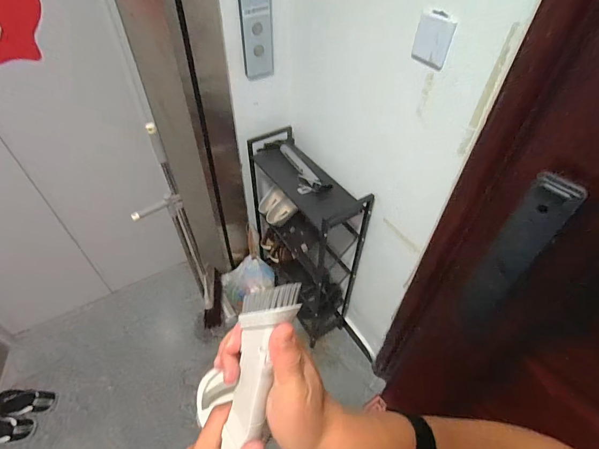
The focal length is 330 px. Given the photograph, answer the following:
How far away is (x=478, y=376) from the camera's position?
2.901ft

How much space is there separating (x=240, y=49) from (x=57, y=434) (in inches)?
64.28

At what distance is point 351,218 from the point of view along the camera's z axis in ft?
3.713

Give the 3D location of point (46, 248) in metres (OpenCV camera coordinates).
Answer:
(-1.188, 0.115, 1.560)

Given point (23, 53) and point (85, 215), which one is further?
point (85, 215)

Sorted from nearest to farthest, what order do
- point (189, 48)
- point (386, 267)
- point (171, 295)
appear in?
1. point (189, 48)
2. point (386, 267)
3. point (171, 295)

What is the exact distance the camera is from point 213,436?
28.7 cm

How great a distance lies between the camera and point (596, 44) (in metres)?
0.457

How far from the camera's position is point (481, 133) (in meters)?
0.660

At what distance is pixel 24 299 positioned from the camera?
1542 millimetres

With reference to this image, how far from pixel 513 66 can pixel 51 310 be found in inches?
79.14

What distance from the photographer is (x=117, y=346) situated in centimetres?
156.5

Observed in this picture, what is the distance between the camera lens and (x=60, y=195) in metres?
1.474

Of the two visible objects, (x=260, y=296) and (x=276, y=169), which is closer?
(x=276, y=169)

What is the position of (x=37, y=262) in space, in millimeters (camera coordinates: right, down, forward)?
(-1227, 177, 1554)

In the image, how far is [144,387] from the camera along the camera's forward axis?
145.8 cm

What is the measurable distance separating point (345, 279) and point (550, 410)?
2.586 feet

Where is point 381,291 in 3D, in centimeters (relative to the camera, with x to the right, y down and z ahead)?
(30.1, 24.6, 122.3)

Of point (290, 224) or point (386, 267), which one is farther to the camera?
point (290, 224)

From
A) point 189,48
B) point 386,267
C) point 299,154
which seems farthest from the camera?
point 299,154

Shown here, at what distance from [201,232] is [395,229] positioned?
37.45 inches

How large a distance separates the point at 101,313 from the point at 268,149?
48.83 inches

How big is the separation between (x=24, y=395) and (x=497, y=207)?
185.7 centimetres
